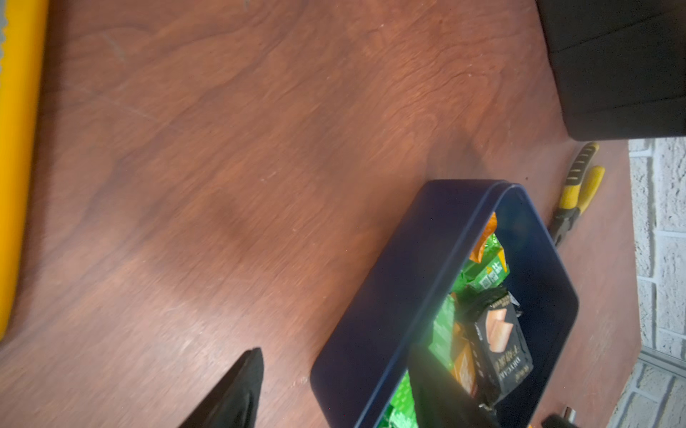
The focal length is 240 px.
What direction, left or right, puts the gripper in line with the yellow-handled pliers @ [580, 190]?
right

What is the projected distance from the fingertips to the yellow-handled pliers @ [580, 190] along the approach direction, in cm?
22.9 cm

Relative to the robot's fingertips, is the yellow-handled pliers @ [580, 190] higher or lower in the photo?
higher

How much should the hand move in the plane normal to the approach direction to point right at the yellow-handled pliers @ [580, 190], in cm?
right by 31.3 cm, down by 2.2 cm

